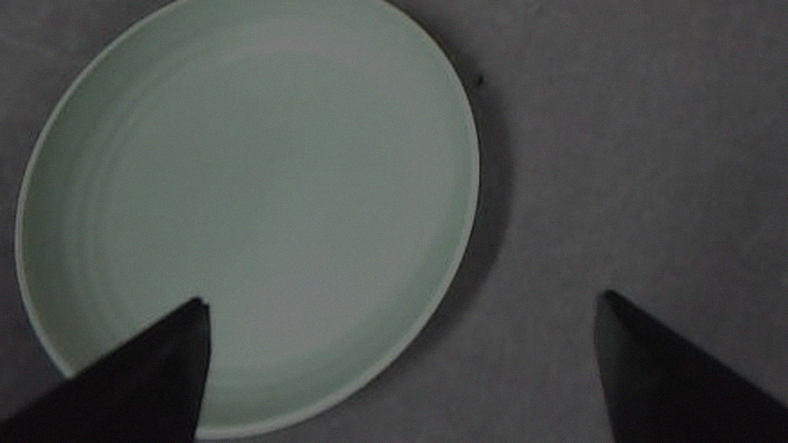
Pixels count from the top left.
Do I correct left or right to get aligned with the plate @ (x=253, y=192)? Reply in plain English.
Aligning the TCP with the plate @ (x=253, y=192) requires a shift to the left.
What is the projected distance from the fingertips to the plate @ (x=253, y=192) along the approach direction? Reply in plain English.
The forward offset of the plate @ (x=253, y=192) from the gripper's fingertips along the gripper's pointing direction is 22 cm.
